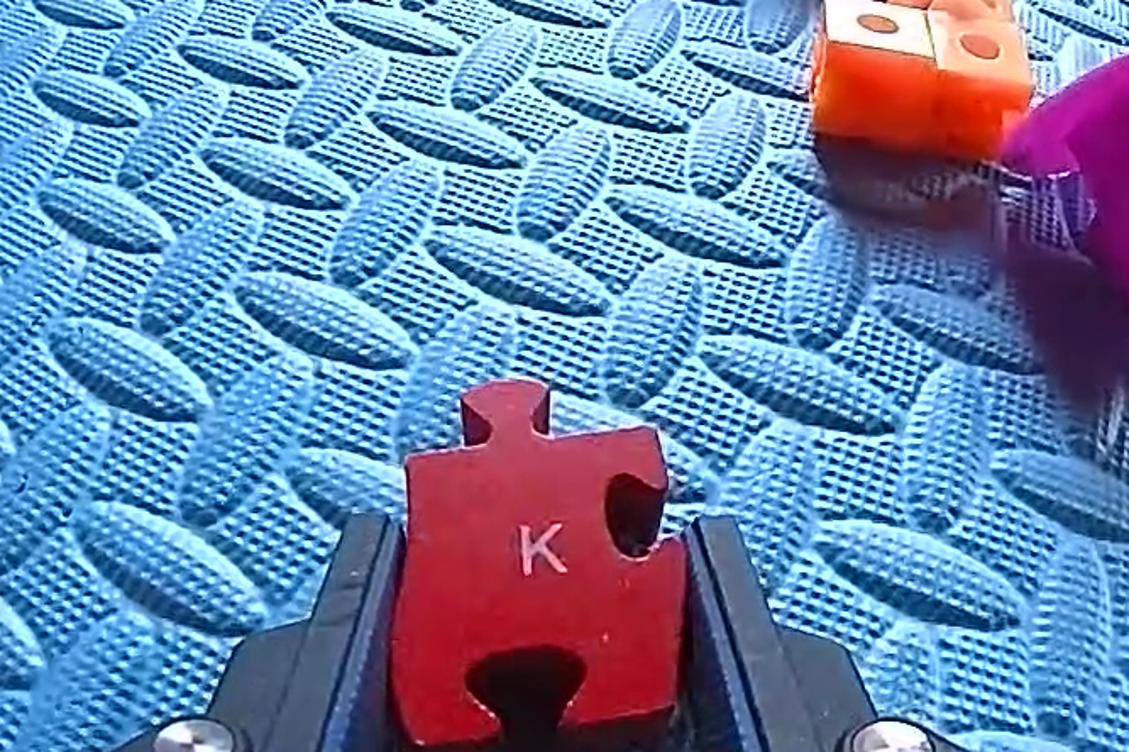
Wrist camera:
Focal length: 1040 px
### how wide is the red block at [537, 573], more than 1.4cm?
Yes.

### distance from camera to the red block at [537, 573]?
~11.0cm.

